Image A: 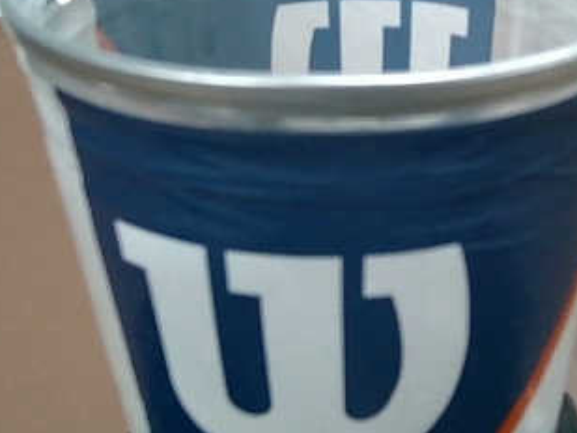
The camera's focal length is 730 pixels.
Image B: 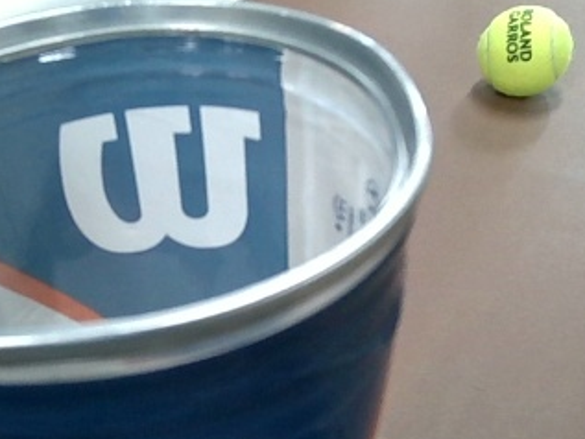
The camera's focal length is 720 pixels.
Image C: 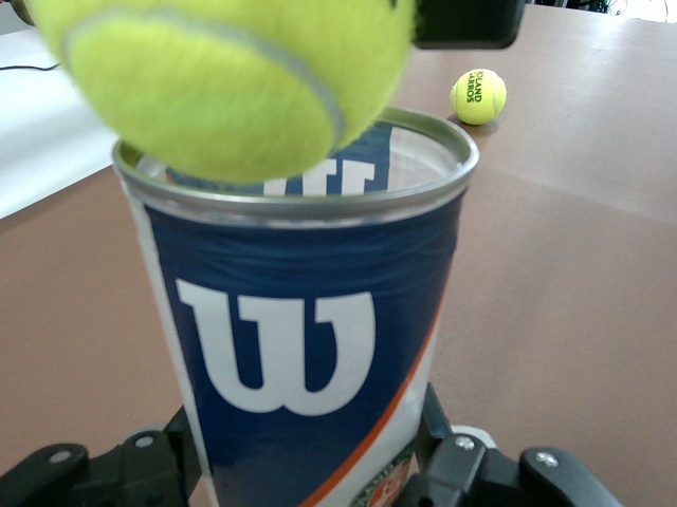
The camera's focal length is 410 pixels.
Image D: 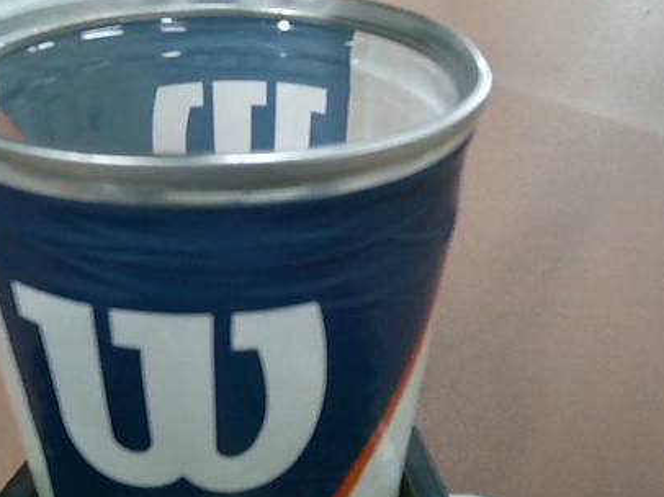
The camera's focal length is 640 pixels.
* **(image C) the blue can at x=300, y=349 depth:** 0.085 meters
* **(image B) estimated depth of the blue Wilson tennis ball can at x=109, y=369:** 0.065 meters
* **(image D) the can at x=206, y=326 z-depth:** 0.084 meters
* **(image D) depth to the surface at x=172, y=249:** 0.077 meters
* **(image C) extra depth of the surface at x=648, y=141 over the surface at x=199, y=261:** 0.423 meters
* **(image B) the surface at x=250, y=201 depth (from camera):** 0.138 meters
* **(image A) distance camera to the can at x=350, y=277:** 0.088 meters
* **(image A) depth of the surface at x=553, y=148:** 0.085 meters
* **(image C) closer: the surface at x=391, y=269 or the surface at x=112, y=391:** the surface at x=391, y=269
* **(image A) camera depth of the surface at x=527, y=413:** 0.108 meters
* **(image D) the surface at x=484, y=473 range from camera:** 0.262 meters
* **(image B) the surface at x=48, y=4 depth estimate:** 0.772 meters
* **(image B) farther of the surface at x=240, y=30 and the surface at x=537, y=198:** the surface at x=537, y=198
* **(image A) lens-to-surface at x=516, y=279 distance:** 0.093 meters
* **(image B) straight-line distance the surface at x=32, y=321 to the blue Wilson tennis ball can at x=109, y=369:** 0.084 meters
